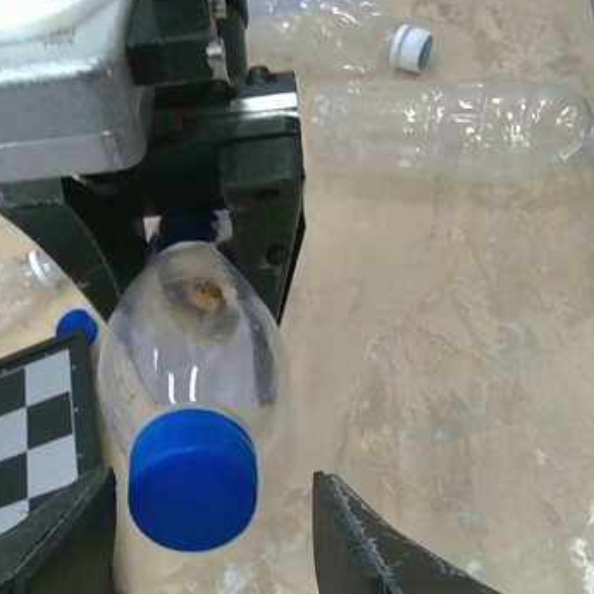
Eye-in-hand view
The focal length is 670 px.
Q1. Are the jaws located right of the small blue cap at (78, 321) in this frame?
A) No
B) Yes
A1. B

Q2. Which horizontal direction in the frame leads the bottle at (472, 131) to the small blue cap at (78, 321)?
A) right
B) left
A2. B

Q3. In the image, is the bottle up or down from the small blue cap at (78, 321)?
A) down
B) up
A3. B

